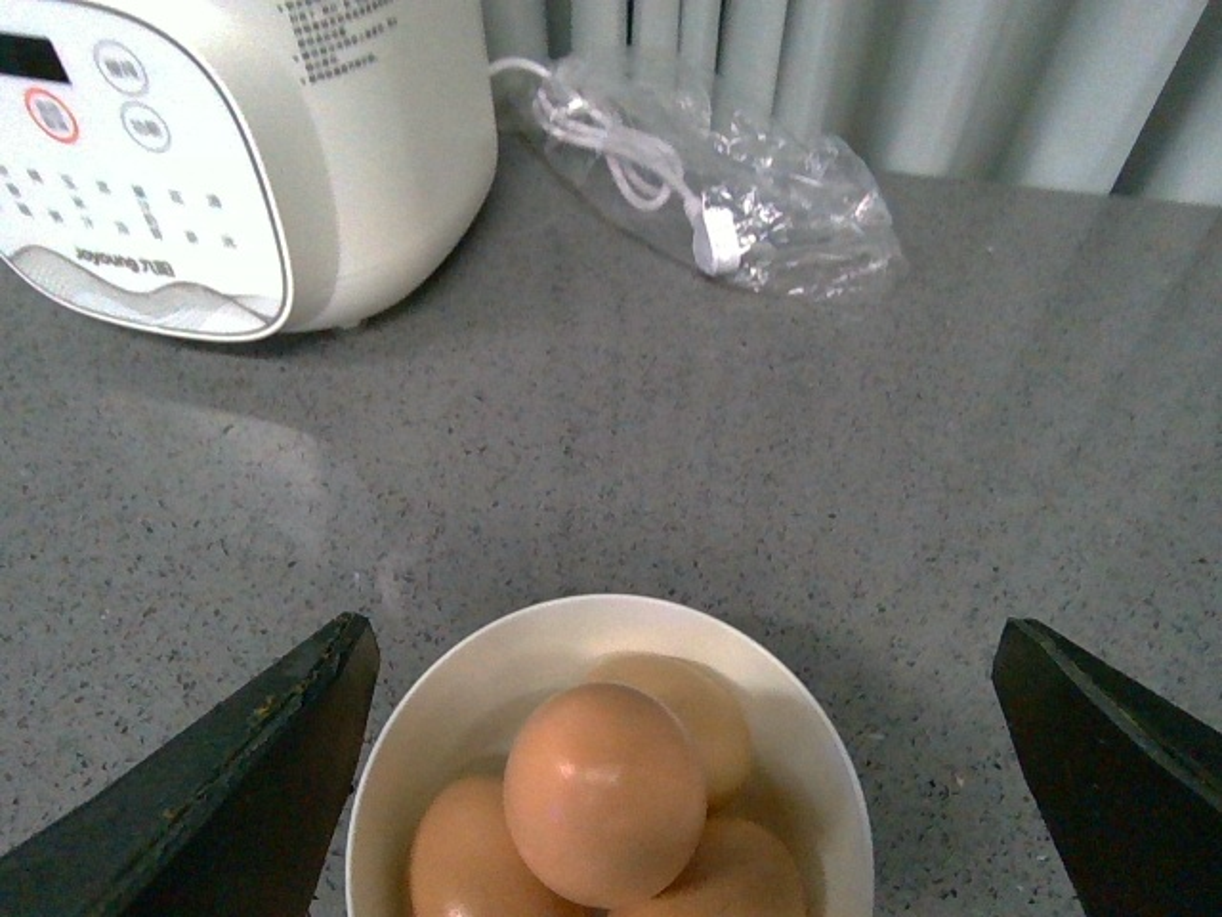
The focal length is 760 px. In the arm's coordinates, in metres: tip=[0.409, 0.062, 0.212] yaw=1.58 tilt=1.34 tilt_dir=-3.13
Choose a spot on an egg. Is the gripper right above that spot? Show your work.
Egg: at (604, 778)
Going straight down, the gripper lands at: (656, 834)
Gap right in the image ≈ -0.010 m
Gap up in the image ≈ 0.007 m
Image right, in the arm's axes = (cos(yaw), sin(yaw)) = (cos(1.58), sin(1.58)) = (-0.009, 1.000)
Image up, in the arm's axes = (-sin(yaw), cos(yaw)) = (-1.000, -0.009)
Move = gap right · image right + gap up · image up = -0.010 · (-0.009, 1.000) + 0.007 · (-1.000, -0.009) = (-0.007, -0.010) m
New position = tip + move = (0.409, 0.062) + (-0.007, -0.010) = (0.402, 0.052) m
Length of the move = √((-0.007)² + (-0.010)²) = 0.012 m
Lined up (within 0.02 m)? 0.012 < 0.02, so yes
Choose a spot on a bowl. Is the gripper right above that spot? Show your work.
Bowl: at (461, 715)
Going straight down, the gripper lands at: (656, 834)
Gap right in the image ≈ -0.050 m
Gap up in the image ≈ 0.042 m
Image right, in the arm's axes = (cos(yaw), sin(yaw)) = (cos(1.58), sin(1.58)) = (-0.009, 1.000)
Image up, in the arm's axes = (-sin(yaw), cos(yaw)) = (-1.000, -0.009)
Move = gap right · image right + gap up · image up = -0.050 · (-0.009, 1.000) + 0.042 · (-1.000, -0.009) = (-0.042, -0.050) m
New position = tip + move = (0.409, 0.062) + (-0.042, -0.050) = (0.367, 0.012) m
Length of the move = √((-0.042)² + (-0.050)²) = 0.065 m
Lined up (within 0.02 m)? 0.065 ≥ 0.02, so no
